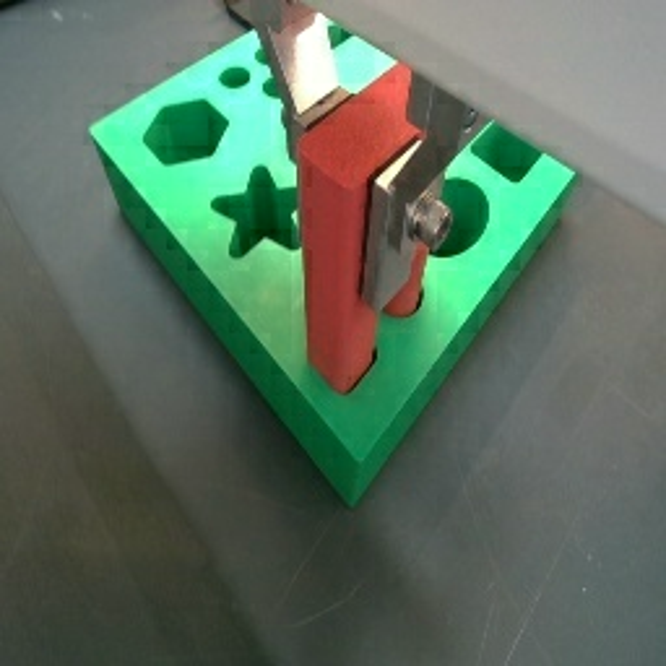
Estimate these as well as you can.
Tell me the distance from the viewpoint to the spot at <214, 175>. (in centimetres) 23.8 cm
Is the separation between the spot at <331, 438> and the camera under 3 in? No
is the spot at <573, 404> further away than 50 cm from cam No
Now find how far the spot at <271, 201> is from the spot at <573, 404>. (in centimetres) 20.0 cm
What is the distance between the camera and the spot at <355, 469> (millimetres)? 172 mm
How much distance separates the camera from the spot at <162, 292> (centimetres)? 25.9 cm
